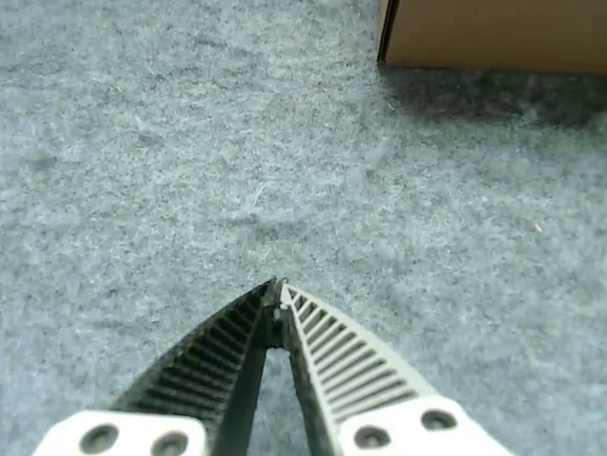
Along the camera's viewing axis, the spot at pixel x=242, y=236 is 0.151 metres out.
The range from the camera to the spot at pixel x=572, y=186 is 0.150 metres.
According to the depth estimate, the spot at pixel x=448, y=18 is 0.142 metres from the camera.
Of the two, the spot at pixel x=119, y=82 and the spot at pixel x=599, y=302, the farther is the spot at pixel x=119, y=82.
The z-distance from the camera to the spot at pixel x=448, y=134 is 0.158 metres.
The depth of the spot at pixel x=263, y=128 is 0.162 metres.
